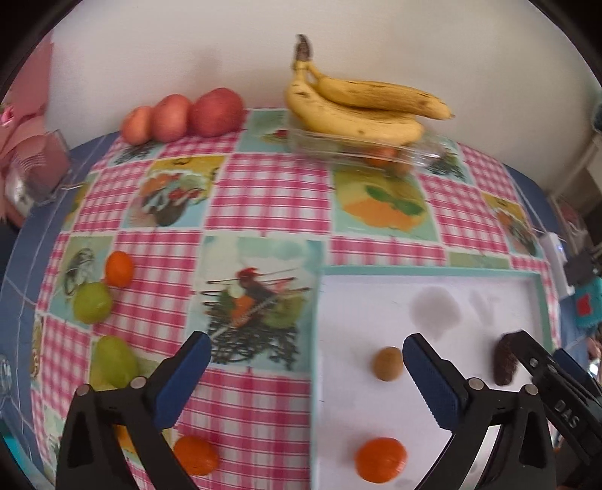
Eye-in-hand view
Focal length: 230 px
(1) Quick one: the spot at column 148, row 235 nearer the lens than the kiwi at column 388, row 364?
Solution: No
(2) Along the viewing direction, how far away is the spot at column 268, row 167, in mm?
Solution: I'd estimate 248 millimeters.
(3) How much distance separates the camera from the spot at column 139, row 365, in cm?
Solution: 15.4 centimeters from the camera.
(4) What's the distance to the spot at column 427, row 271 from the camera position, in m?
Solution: Roughly 0.175 meters from the viewpoint.
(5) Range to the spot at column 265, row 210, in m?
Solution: I'd estimate 0.218 meters.
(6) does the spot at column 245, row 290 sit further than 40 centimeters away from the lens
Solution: No
